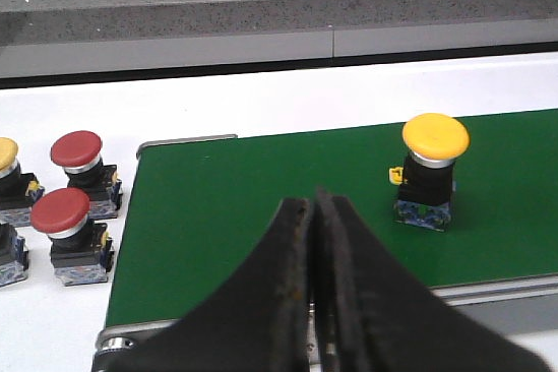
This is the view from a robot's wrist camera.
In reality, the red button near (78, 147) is 4 cm wide.
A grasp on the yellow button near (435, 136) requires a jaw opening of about 4 cm.
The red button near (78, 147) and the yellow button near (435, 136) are 27 cm apart.
